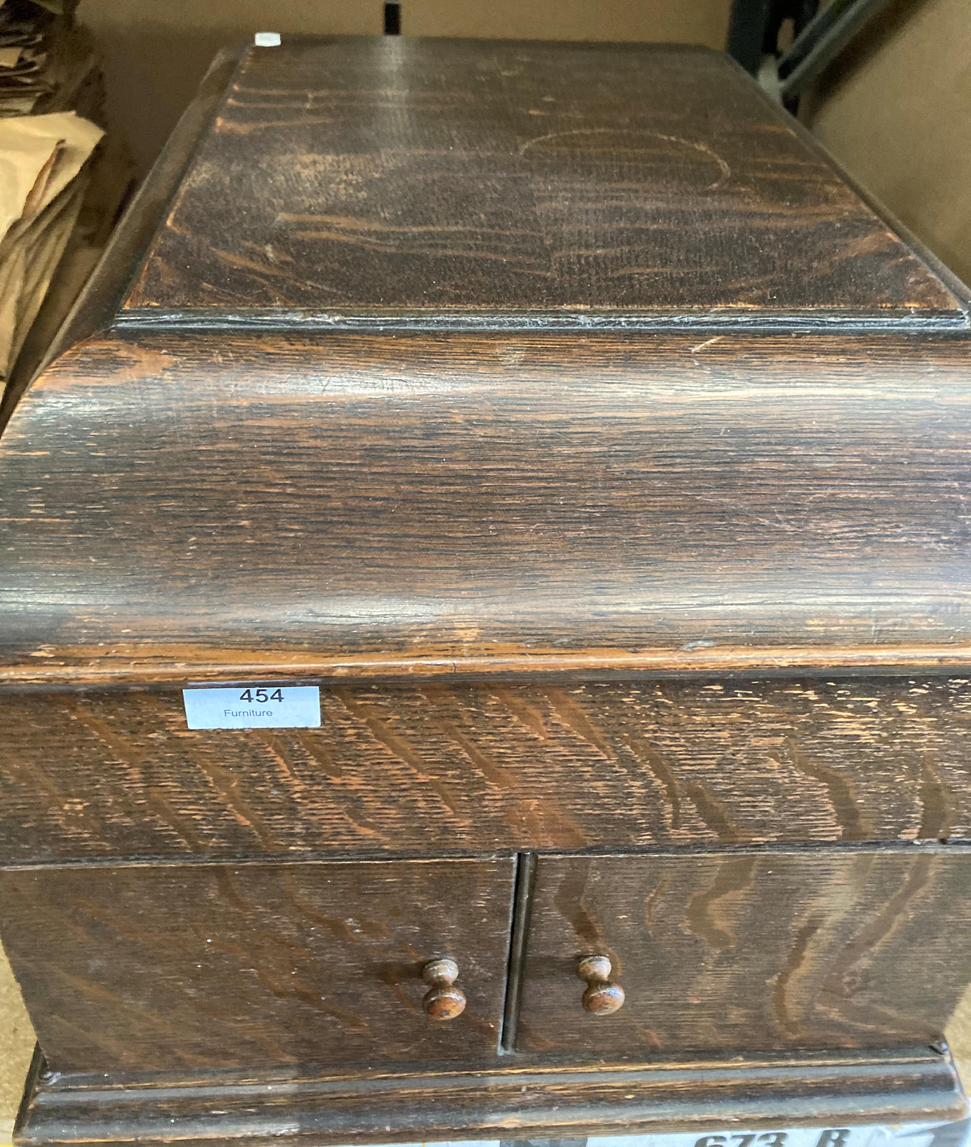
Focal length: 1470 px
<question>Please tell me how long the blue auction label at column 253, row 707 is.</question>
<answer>55 mm</answer>
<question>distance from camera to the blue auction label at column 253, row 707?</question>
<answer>608 mm</answer>
